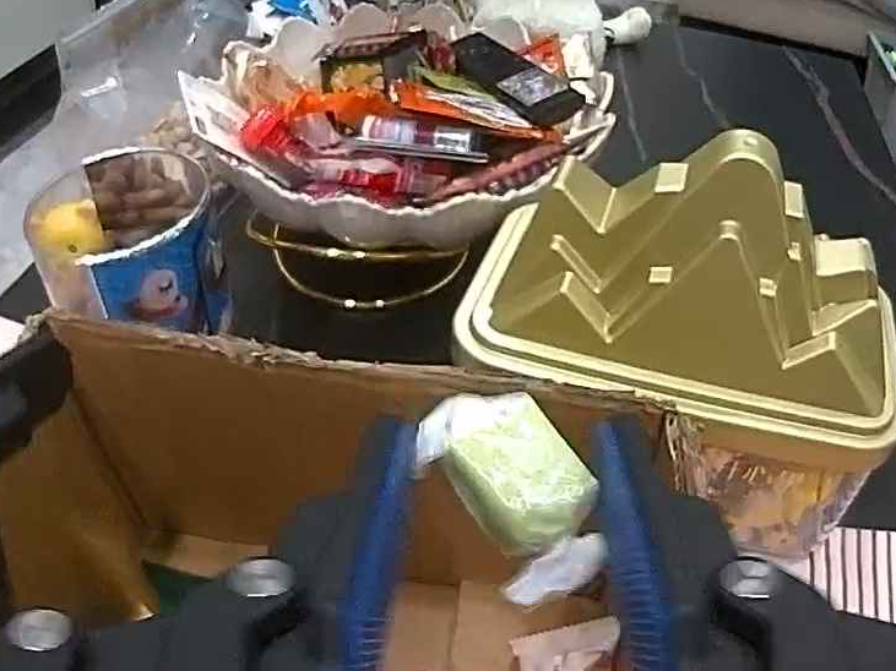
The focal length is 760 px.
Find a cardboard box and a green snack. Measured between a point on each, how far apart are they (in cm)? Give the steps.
Cardboard box: pixel (183, 447), depth: about 27.6 cm
Green snack: pixel (516, 474), depth: about 11.8 cm
Offset in the image plane: about 13.9 cm
Depth offset = 27.6 - 11.8 = 15.8 cm
Straight-line distance = sqrt(offset in the image plane^2 + depth offset^2) = sqrt(13.9^2 + 15.8^2) = 21.0 cm
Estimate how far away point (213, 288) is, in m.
0.351
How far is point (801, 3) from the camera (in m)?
1.643
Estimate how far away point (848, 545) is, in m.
0.351
